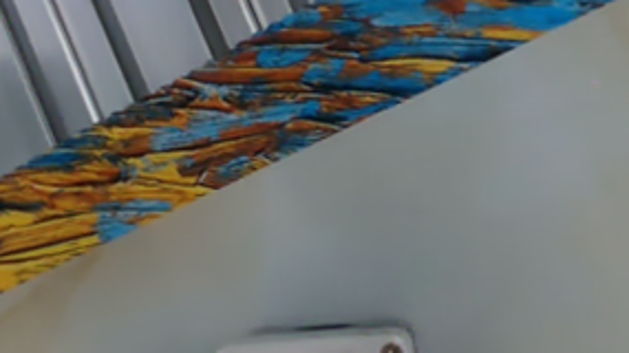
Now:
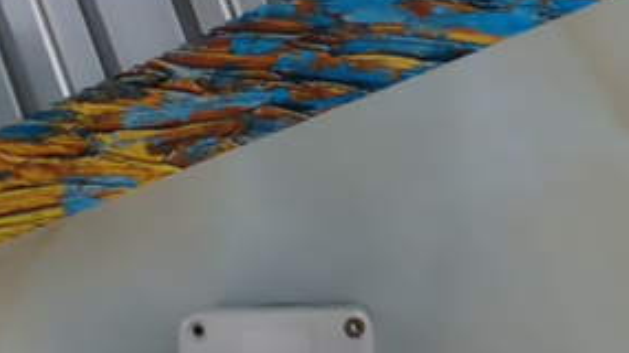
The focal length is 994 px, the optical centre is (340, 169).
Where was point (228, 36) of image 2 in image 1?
[254, 49]
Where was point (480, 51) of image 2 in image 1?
[517, 48]
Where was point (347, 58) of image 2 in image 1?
[378, 64]
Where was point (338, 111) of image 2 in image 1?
[372, 120]
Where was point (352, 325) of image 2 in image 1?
[389, 351]
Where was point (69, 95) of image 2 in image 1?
[98, 121]
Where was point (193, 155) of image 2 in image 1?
[225, 175]
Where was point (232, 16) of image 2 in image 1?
[258, 28]
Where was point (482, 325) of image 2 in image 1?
[534, 337]
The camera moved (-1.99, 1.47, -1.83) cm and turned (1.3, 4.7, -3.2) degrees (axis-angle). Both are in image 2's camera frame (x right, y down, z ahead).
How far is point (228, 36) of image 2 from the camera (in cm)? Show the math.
Match in image 1: (254, 49)
Lens distortion: small
Without the rotation = (254, 49) rotated by (-1.3, -4.7, 3.2) degrees = (178, 64)
Shift in x = 178 - 228 = -50 px
Pixels from centre = 178 - 340 = -162 px
Depth = (focal length · move right - pixels from centre · move ahead) / shift = (994 · (-1.99) - (-162) · (-1.83)) / (-50) = (-1978.06 - 296.46) / (-50) = -2274.52 / (-50) = 45.5 cm
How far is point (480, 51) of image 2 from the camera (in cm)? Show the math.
Match in image 1: (517, 48)
Lens distortion: small
Without the rotation = (517, 48) rotated by (-1.3, -4.7, 3.2) degrees = (439, 80)
Shift in x = 439 - 480 = -41 px
Pixels from centre = 439 - 340 = 99 px
Depth = (focal length · move right - pixels from centre · move ahead) / shift = (994 · (-1.99) - 99 · (-1.83)) / (-41) = (-1978.06 - (-181.17)) / (-41) = -1796.89 / (-41) = 43.8 cm
